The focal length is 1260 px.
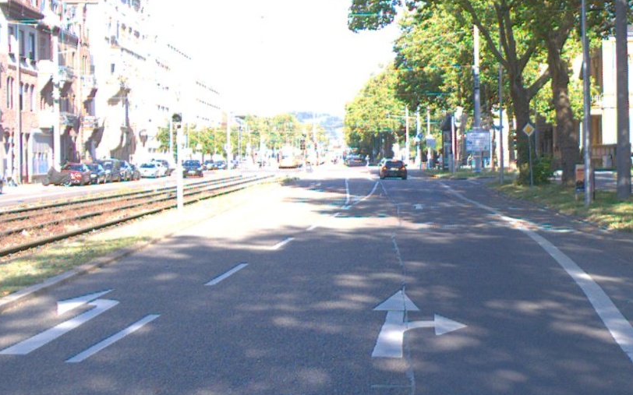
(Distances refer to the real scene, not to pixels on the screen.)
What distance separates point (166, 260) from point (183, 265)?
97cm

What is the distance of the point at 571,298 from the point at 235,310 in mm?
3981

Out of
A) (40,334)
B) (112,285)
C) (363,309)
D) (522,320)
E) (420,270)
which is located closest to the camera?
(40,334)

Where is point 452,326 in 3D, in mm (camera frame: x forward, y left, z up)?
(12399, -1343, -1207)

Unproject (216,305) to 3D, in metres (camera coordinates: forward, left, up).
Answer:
(14.20, 1.10, -1.14)

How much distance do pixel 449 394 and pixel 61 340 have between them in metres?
4.31

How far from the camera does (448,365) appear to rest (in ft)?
32.7

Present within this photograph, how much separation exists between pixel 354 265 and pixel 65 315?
267 inches

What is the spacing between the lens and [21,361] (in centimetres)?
1024

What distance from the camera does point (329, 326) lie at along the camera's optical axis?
12.3 metres

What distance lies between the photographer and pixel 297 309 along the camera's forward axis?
45.3 feet

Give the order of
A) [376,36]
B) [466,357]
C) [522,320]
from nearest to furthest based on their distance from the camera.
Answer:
[466,357]
[522,320]
[376,36]

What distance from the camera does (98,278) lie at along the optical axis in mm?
17608

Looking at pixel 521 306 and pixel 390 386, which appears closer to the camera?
pixel 390 386

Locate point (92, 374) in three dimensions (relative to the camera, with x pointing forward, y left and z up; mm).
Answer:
(9614, 1657, -1252)

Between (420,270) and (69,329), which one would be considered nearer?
(69,329)

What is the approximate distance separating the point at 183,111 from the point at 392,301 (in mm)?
20781

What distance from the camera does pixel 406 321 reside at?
41.8ft

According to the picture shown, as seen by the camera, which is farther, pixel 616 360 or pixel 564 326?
pixel 564 326

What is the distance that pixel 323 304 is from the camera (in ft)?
46.8

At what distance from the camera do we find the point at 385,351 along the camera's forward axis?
35.1 ft

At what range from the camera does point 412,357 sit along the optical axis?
10.4m

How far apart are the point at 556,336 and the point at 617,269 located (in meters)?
7.45
